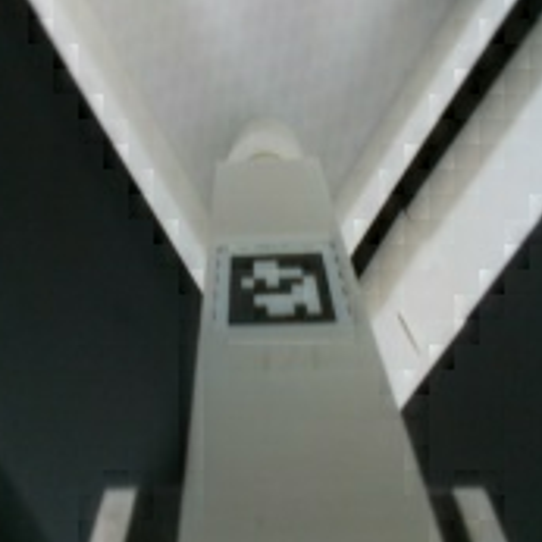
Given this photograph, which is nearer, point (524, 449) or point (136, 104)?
point (136, 104)

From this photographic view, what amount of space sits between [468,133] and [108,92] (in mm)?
123

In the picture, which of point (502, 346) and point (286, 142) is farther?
point (502, 346)

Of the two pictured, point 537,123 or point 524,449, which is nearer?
point 537,123

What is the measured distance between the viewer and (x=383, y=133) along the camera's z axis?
0.591 ft

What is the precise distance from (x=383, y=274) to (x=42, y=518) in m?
0.158

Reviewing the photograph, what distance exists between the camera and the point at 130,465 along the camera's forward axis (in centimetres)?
21.2

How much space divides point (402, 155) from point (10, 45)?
14.6cm

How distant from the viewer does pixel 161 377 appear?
0.675 feet

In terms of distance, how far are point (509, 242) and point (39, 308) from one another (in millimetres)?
178

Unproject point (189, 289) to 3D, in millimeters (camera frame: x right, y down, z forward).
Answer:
(-33, 4, 200)

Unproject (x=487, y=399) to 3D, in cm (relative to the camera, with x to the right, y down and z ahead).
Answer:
(8.8, 3.0, 20.6)

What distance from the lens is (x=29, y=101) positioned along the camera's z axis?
18.9 cm

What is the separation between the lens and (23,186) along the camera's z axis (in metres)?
0.194

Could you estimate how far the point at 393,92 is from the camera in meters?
0.186

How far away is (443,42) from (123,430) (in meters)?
0.152

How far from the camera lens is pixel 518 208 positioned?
16.2cm

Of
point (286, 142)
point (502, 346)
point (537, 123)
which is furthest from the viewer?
point (502, 346)

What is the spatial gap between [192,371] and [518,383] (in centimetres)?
13.3

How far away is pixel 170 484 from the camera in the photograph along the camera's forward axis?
21.4cm

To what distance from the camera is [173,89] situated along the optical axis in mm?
187

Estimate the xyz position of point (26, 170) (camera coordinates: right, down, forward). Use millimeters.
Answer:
(-96, -22, 193)

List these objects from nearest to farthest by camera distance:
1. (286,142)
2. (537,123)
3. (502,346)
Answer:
(537,123) < (286,142) < (502,346)
